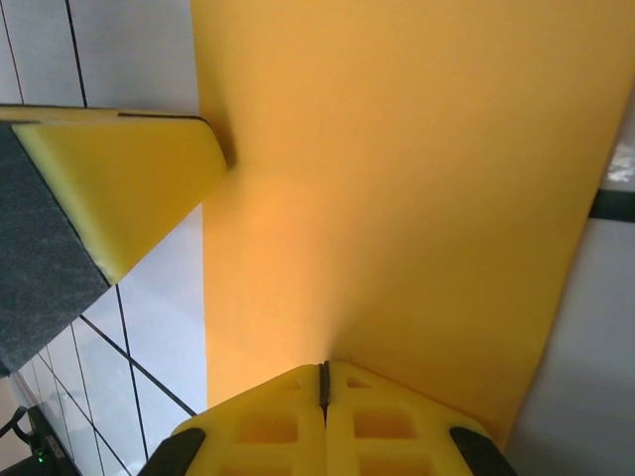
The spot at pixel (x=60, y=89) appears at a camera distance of 0.180 m.
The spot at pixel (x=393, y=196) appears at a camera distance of 0.073 m.
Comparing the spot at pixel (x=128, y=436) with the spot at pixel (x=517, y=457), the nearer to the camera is the spot at pixel (x=517, y=457).
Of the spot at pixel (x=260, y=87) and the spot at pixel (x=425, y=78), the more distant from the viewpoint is the spot at pixel (x=260, y=87).
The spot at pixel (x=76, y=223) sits 0.070 m from the camera.
